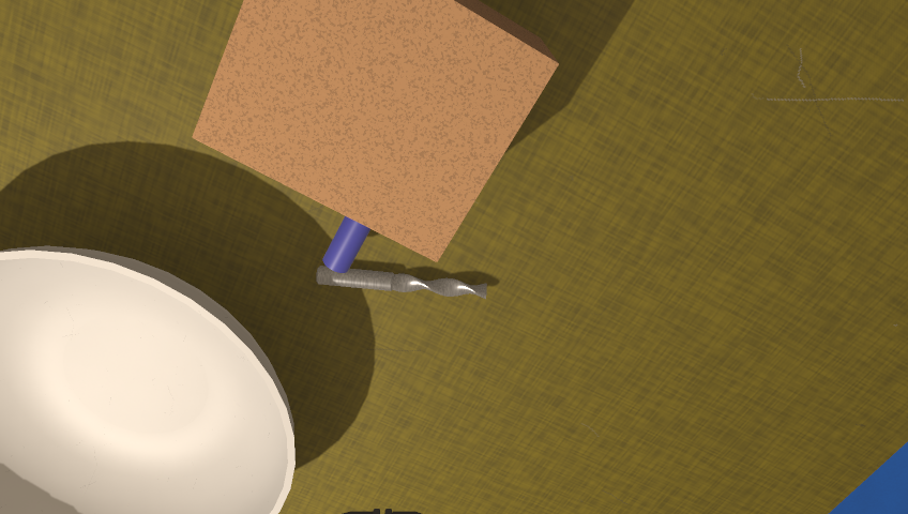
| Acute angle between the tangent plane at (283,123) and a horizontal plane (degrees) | 0 |
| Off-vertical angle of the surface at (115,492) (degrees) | 53 |
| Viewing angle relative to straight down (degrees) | 26 |
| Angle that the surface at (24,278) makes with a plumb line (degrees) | 51 |
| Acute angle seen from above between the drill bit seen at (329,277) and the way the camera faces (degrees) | 88 |
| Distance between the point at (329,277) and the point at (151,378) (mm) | 101 |
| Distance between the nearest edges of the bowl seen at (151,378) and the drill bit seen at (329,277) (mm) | 32 |
